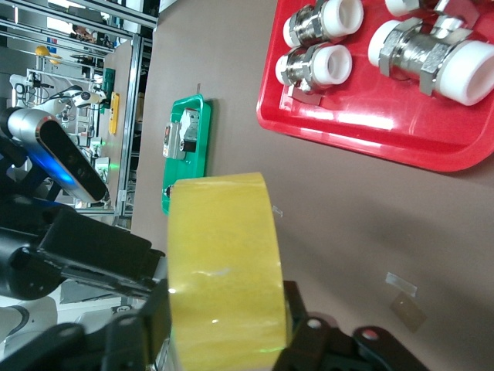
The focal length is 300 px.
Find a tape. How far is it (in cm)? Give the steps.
Position in the image: (227, 297)
Edge pixels: (169, 278), (280, 268)
Apparent size = √((280 − 169)² + (278 − 268)²) = 111 px
Physical size ≈ 4.8 cm
Distance = focal length × physical size / apparent size = 300 × 4.8 / 111 = 13.0 cm
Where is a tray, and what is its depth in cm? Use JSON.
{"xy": [374, 115], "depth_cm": 32.0}
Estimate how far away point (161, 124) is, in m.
1.12
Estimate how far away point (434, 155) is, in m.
0.24
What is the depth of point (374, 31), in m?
0.33
